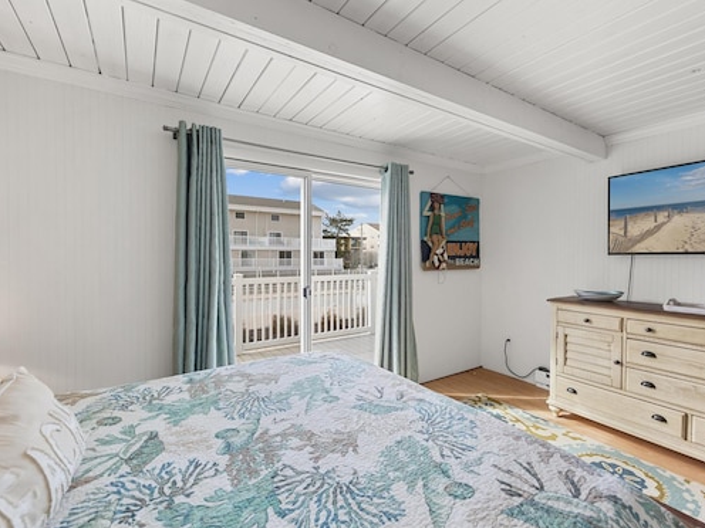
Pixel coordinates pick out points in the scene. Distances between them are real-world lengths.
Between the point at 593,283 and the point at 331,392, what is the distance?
2.93 m

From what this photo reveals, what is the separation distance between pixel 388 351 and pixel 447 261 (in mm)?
1224

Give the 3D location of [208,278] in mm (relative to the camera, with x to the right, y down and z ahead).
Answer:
(-1005, 103, 2369)

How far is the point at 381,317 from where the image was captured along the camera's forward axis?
3358mm

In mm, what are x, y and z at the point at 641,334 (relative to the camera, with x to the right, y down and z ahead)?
(2046, 499, 2559)

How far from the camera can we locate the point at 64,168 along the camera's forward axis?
2.01 meters

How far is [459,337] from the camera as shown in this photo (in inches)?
161

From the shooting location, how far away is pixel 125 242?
2.21 m

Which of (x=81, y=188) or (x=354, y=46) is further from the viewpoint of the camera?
(x=81, y=188)

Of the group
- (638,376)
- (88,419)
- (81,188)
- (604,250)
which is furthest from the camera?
(604,250)

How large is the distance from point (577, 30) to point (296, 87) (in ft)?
5.04

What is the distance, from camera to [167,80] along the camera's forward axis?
2.12 m

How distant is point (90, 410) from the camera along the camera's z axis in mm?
1301

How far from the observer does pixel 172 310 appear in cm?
237

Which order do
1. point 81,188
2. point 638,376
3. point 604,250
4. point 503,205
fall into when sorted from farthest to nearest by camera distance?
point 503,205 > point 604,250 > point 638,376 > point 81,188

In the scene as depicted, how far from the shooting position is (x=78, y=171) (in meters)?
2.05

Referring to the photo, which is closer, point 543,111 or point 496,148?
point 543,111

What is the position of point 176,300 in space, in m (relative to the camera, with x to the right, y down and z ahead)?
(-1.20, 0.25, 2.32)

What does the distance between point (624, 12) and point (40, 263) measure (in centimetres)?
325

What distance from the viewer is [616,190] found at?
3053 millimetres

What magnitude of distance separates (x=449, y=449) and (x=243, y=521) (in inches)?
24.8

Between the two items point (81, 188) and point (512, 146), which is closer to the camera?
point (81, 188)

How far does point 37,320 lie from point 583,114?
3956mm
